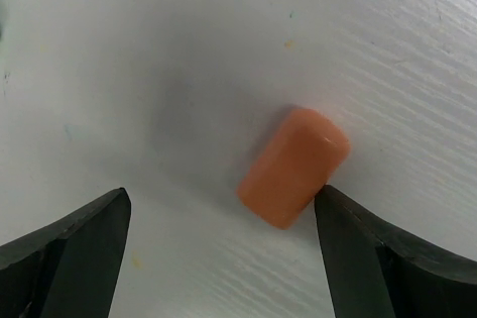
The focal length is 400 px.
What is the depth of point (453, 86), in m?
0.129
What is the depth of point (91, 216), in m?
0.113
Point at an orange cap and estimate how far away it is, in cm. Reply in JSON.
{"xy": [309, 146], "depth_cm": 14.1}
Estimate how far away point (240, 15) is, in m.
0.138
